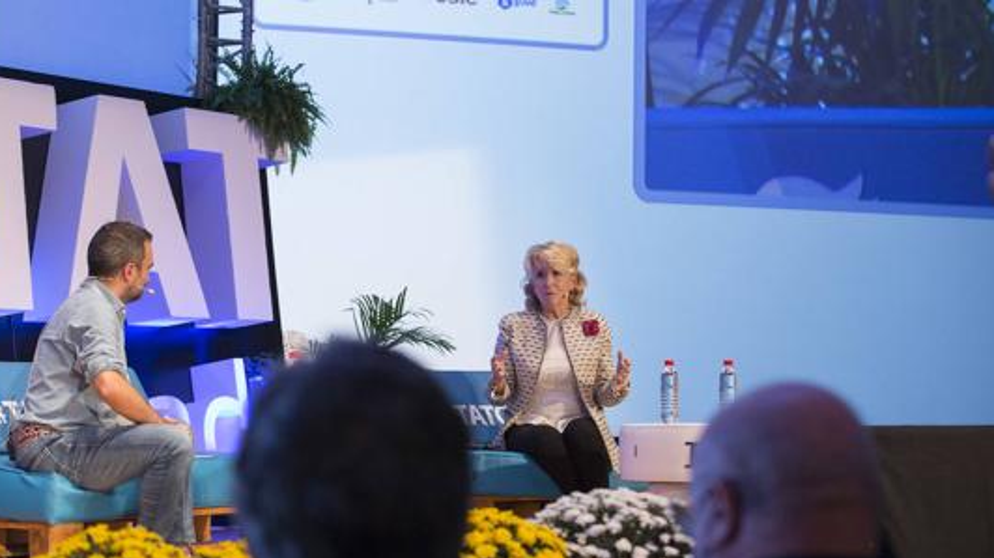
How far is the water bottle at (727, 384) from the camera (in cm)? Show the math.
Edge pixels: (727, 357), (727, 404)
Physical size ≈ 18.8 cm
Apparent size = 404 - 357 = 47 px
Focal length ≈ 1650 px
Depth = focal length · physical size / apparent size = 1650 · 18.8 / 47 = 660.0 cm
